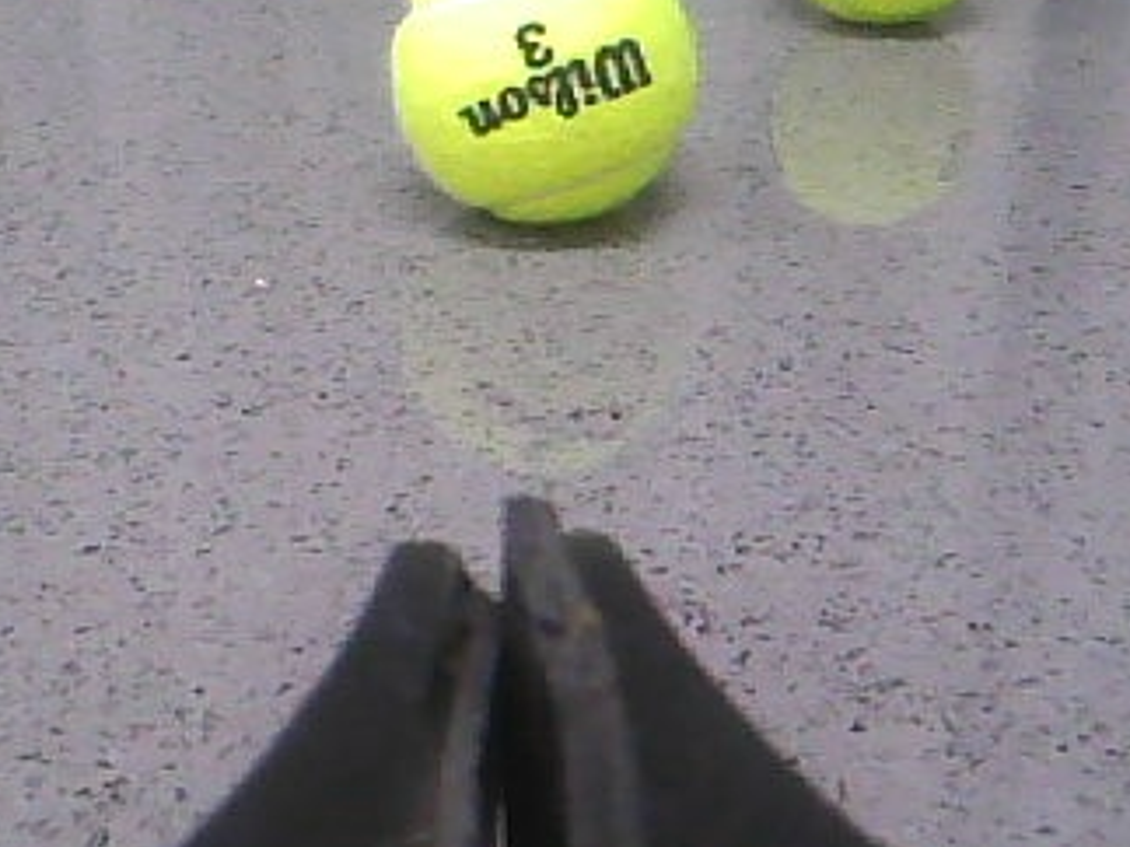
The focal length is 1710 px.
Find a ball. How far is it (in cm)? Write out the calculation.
Pixel: (547, 68)
Edge pixels: (390, 71), (697, 71)
Size in pixels = 697 - 390 = 307 px
True size ≈ 6.7 cm
Distance = focal length * true size / size in pixels = 1710 * 6.7 / 307 = 37.3 cm
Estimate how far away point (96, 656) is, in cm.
25.0
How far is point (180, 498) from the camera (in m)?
0.288
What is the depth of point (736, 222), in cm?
39.2
